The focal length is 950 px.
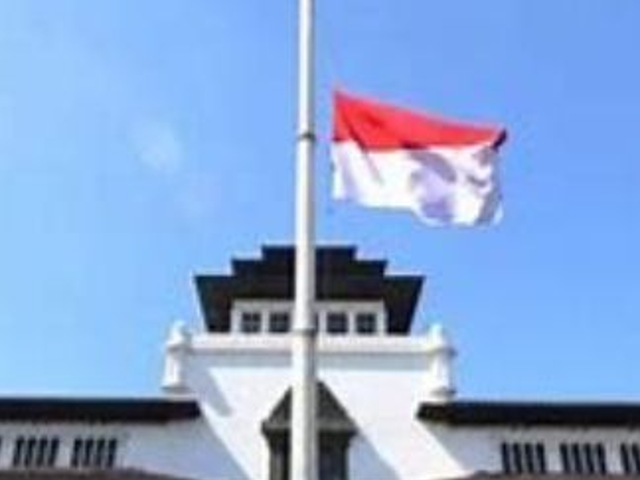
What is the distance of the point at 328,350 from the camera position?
134 feet

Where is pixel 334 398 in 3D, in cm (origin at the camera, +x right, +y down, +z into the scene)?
(59, 664, 3923)

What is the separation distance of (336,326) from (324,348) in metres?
3.82

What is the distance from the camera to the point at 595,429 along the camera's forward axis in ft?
126

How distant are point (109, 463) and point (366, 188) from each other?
2831 cm

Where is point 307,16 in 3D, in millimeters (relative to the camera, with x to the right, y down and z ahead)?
(-200, -3172, 13784)

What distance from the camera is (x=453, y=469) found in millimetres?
37731

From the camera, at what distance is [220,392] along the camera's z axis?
39.5 meters

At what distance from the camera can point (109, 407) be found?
126 ft

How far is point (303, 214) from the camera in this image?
41.2 feet

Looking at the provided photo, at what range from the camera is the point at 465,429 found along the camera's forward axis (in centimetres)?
3873

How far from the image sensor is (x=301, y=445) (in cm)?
1096

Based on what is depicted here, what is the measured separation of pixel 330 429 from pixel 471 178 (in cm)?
2548

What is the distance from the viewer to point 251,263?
153 ft

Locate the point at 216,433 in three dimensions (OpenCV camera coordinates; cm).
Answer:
(-429, 800, 3838)

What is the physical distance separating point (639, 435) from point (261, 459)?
50.4 feet

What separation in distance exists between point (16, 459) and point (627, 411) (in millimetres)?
24983
